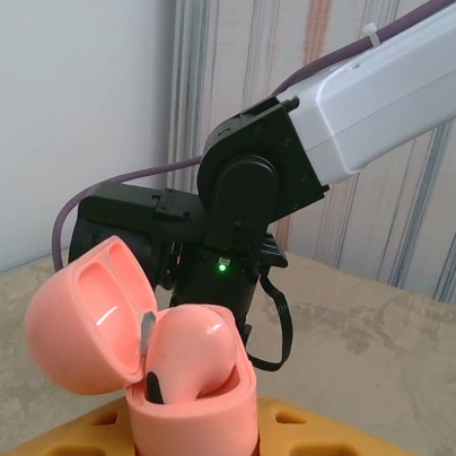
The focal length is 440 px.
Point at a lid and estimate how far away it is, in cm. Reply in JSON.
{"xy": [87, 312], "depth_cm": 6.6}
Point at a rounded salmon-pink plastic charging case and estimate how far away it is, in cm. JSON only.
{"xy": [196, 447], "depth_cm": 6.3}
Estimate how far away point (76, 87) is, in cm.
75.7
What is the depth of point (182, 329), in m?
0.071
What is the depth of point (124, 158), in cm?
91.0
